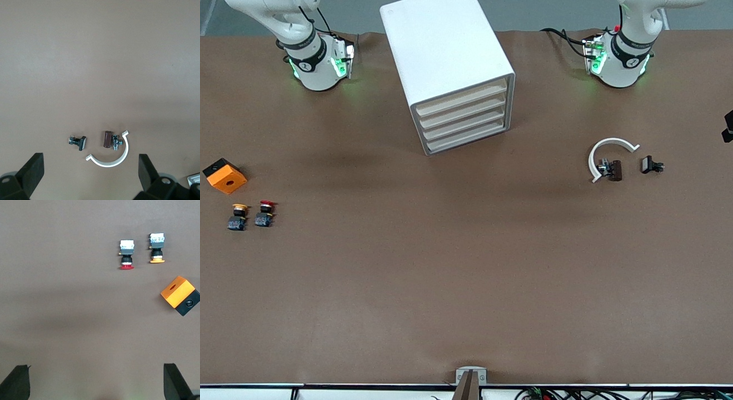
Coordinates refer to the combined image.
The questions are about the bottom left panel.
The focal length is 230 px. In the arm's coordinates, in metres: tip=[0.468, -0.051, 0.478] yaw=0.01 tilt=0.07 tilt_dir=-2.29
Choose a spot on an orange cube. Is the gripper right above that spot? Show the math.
Orange cube: pixel (181, 296)
Where the gripper would land: (114, 276)
Gap right in the image ~ 0.171 m
Gap up in the image ~ -0.039 m
Image right, in the arm's axes = (cos(yaw), sin(yaw)) = (cos(0.01), sin(0.01)) = (1.000, 0.010)
Image up, in the arm's axes = (-sin(yaw), cos(yaw)) = (-0.010, 1.000)
Move = gap right * image right + gap up * image up = 0.171 * (1.000, 0.010) + (-0.039) * (-0.010, 1.000) = (0.171, -0.037) m
New position = tip + move = (0.468, -0.051) + (0.171, -0.037) = (0.639, -0.088) m
Distance to move = sqrt(0.171**2 + (-0.037)**2) = 0.175 m
Lined up (within 0.02 m)? 0.175 >= 0.02, so no
